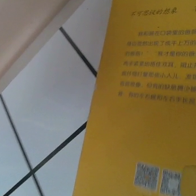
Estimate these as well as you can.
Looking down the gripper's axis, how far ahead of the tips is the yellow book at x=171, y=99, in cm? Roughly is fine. 5 cm.
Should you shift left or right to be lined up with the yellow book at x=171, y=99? Right.
